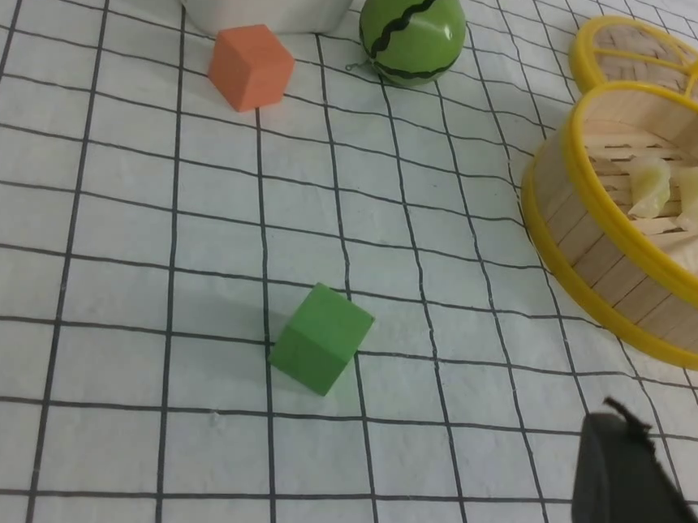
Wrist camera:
Query: depth from camera for the steamer at (594, 241)
Use a full sentence.
Result: From the viewpoint of this photo, the steamer at (594, 241) is 0.457 m away.
Query: Find the real distance, not the image one, between the steamer at (594, 241) and the surface at (326, 223). Use a full sentence.
Result: The segment joining the steamer at (594, 241) and the surface at (326, 223) has a length of 0.169 m.
Query: Ranking the surface at (333, 393) and the surface at (82, 466) by distance from the camera, which comes out farther? Use a full sentence.
Result: Of the surface at (333, 393) and the surface at (82, 466), the one farther from the camera is the surface at (333, 393).
